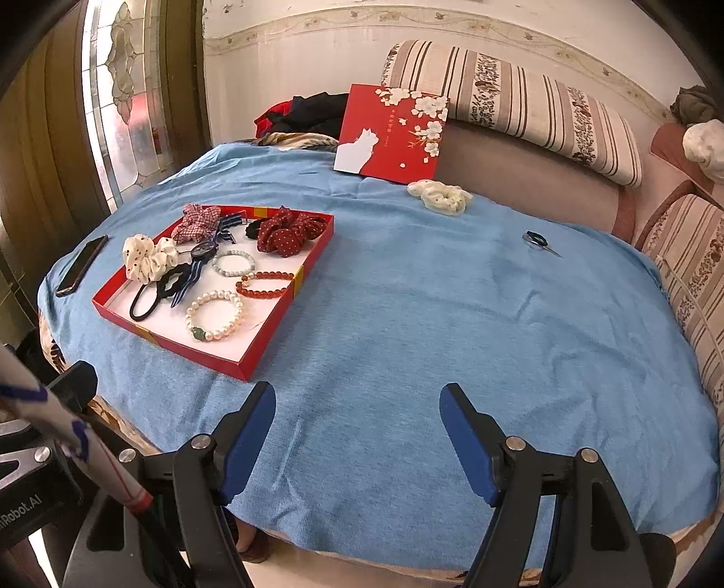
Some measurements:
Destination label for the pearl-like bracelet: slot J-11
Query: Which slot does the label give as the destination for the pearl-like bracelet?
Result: The bracelet should go to slot J-11.
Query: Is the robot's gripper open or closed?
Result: The gripper is open.
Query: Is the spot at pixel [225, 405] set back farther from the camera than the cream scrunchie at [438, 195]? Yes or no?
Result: No.
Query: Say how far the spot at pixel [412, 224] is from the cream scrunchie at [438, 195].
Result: 10.6 centimetres.
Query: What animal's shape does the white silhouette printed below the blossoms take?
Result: The white silhouette is shaped like a cat.
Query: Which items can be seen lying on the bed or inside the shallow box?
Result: Hair scrunchies, beaded bracelets, dark hair ties and a dark phone are among the items in view.
